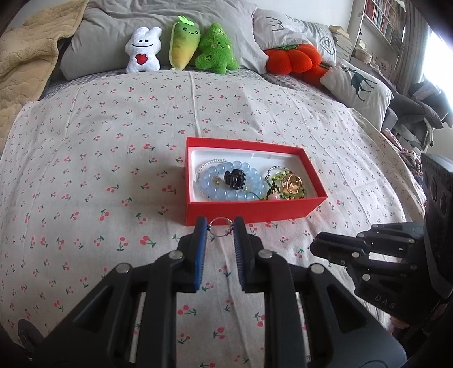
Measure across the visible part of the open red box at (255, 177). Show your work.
Actual size ≈ 10.8 cm
Opposite edges: (255, 141), (256, 222)
Size in pixels = √((256 − 255)² + (222 − 141)²) = 81 px
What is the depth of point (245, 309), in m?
0.142
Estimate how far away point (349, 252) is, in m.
0.107
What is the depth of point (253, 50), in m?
0.603
